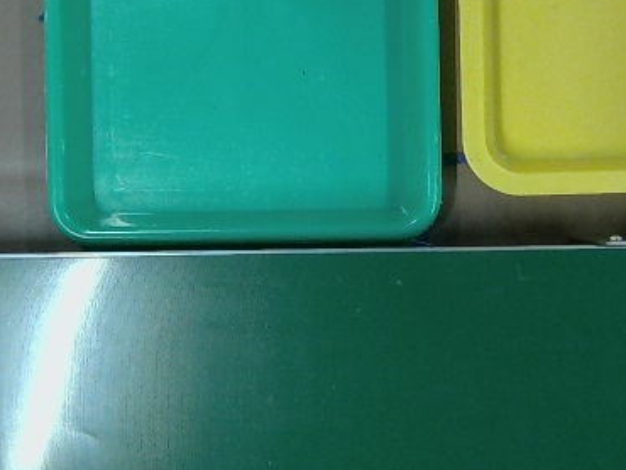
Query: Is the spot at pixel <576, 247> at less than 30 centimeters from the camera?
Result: No.
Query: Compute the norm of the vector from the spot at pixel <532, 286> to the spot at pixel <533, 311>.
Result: ~1.5 centimeters.
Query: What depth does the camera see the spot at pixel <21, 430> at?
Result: ~47.7 centimeters.
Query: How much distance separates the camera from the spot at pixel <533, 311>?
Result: ~45.2 centimeters.
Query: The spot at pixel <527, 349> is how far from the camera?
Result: ~45.3 centimeters.
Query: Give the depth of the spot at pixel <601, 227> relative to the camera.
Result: ~51.3 centimeters.
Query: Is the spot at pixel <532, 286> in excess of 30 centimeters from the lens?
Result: Yes.
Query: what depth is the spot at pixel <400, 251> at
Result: ~45.6 centimeters.
